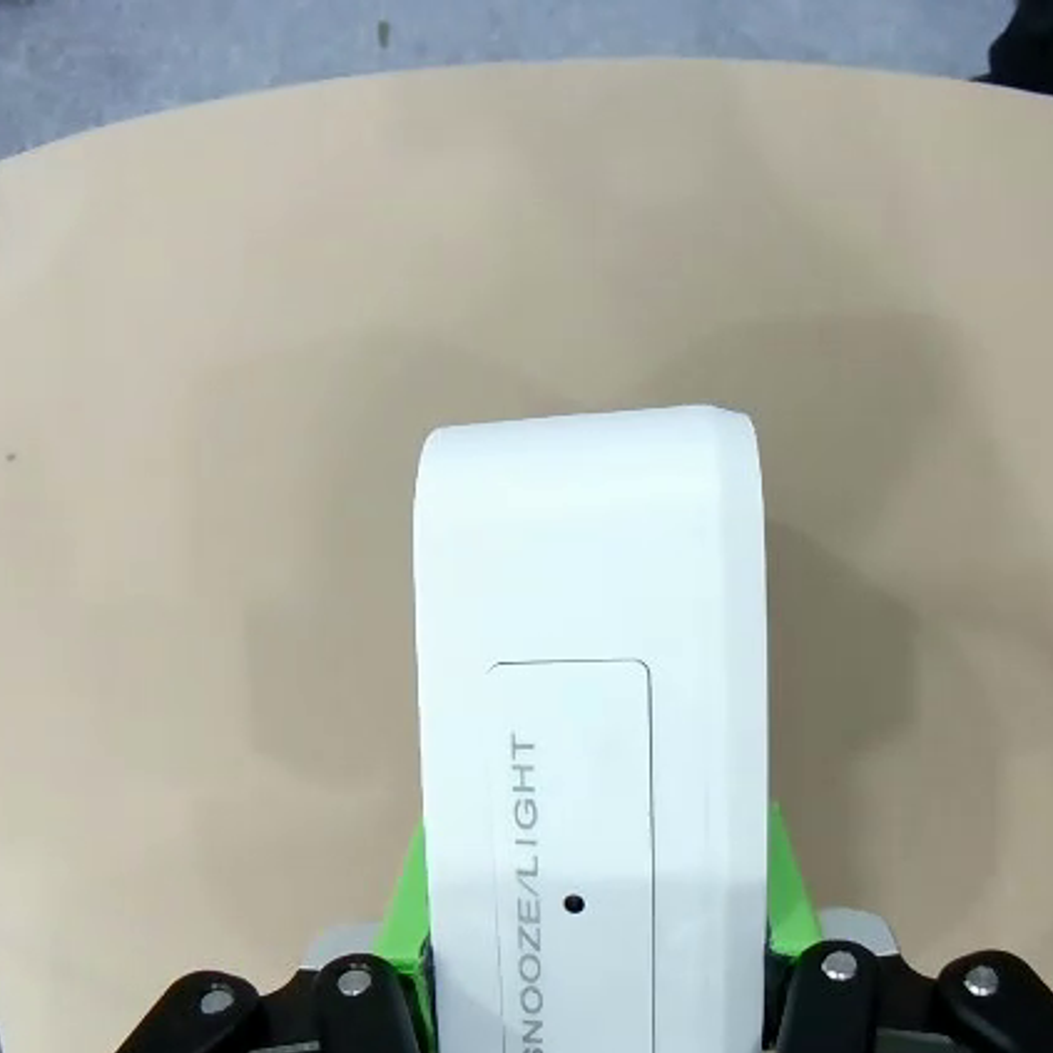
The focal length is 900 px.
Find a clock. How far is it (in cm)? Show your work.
Position in the image: (588, 822)
Endpoints: (420, 795), (769, 787)
Apparent span = sqrt((769 - 420)^2 + (795 - 787)^2) = 349 px
Physical span: about 4.6 cm
Distance = focal length * physical span / apparent span = 900 * 4.6 / 349 = 11.9 cm
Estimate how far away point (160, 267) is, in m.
0.194
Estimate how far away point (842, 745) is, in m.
0.188
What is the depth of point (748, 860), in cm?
11.2
